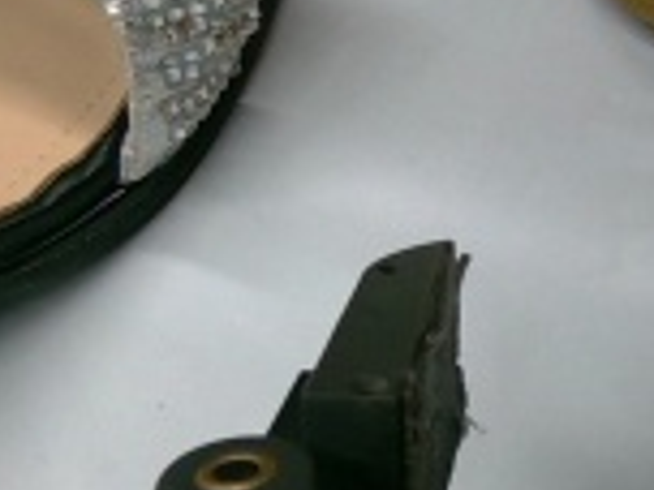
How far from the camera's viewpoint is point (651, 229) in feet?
0.458

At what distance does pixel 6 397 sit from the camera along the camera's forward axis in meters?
0.156

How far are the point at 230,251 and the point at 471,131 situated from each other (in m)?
0.045

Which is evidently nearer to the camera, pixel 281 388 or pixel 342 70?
pixel 281 388

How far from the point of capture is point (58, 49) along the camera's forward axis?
0.174 m

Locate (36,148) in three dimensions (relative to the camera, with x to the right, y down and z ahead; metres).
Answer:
(-0.044, -0.015, 0.161)

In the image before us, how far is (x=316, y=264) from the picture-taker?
0.154 metres

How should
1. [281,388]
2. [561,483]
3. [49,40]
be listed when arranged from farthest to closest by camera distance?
1. [49,40]
2. [281,388]
3. [561,483]

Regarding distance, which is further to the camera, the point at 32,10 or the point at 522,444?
the point at 32,10

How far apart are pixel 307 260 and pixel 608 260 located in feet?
0.159

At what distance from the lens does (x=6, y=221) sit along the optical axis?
5.98 inches

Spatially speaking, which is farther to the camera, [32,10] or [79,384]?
[32,10]

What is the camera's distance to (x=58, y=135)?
0.532ft

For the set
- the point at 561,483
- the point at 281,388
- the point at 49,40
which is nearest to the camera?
the point at 561,483

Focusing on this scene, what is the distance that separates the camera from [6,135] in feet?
0.541

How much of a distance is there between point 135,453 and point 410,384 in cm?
8.0

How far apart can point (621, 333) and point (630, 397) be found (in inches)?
0.41

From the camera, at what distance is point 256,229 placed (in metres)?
0.162

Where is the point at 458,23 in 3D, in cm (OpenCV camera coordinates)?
(2.5, -4.2, 17.7)

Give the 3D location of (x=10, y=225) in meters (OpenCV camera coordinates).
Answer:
(-0.045, -0.003, 0.152)

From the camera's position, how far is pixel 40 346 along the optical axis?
0.160 m

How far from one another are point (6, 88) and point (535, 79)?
8.9cm

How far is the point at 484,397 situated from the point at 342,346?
0.192 ft
